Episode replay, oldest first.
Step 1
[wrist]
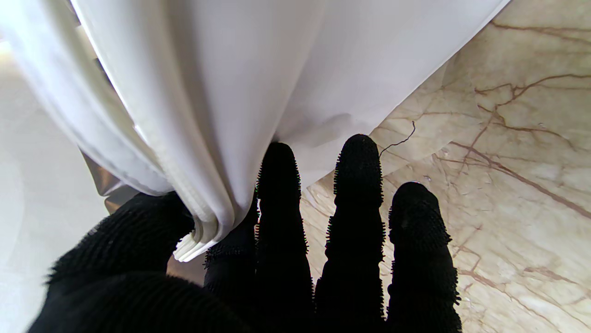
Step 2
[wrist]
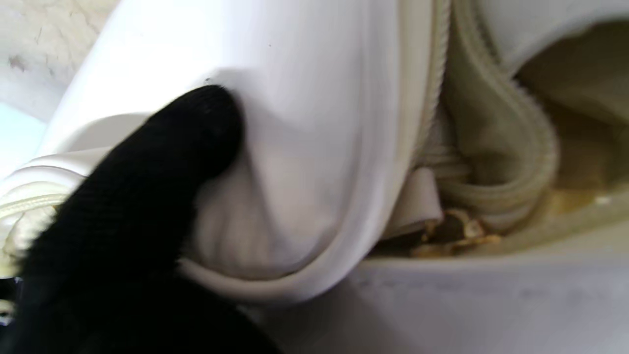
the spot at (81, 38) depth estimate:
0.230 m
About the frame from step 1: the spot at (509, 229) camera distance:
0.133 m
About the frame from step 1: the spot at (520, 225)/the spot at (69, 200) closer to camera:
the spot at (520, 225)
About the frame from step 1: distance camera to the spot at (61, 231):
0.428 m
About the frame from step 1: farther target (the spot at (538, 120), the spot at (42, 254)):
the spot at (42, 254)
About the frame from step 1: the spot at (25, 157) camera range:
0.502 m
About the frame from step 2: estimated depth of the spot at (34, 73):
0.344 m
